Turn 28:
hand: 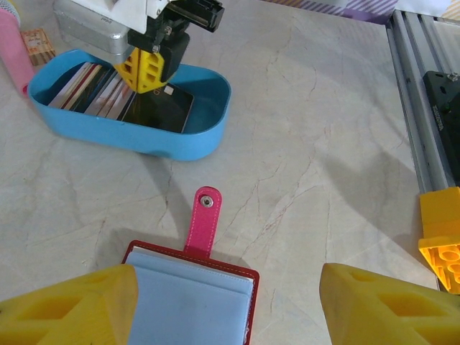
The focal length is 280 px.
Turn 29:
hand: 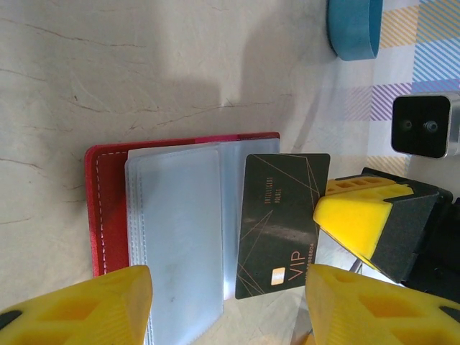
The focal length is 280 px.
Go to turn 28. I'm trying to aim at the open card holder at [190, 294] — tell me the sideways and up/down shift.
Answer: Move 2.5 centimetres left and 9.1 centimetres down to align with the open card holder at [190, 294].
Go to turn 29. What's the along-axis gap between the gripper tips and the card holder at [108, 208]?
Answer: It's 1.8 centimetres.
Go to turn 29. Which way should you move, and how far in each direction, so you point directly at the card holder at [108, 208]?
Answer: Move 4.3 centimetres left and 1.6 centimetres up.
